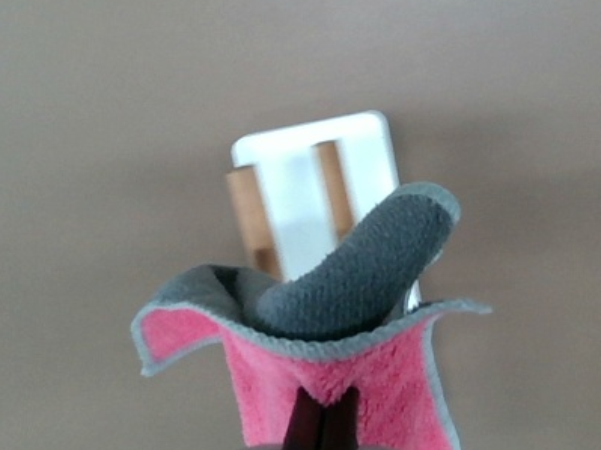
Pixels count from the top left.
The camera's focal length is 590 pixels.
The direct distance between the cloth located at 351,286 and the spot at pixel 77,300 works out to 0.365 meters.
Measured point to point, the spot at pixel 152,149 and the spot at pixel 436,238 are 0.299 meters apart.
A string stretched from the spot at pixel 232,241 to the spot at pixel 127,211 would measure 0.080 meters.
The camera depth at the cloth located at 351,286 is 0.158 meters.
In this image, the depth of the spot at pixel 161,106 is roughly 0.415 meters.
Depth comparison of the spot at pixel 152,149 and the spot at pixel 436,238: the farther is the spot at pixel 152,149.
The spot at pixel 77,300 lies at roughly 0.471 meters from the camera.
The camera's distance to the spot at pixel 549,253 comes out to 0.413 meters.
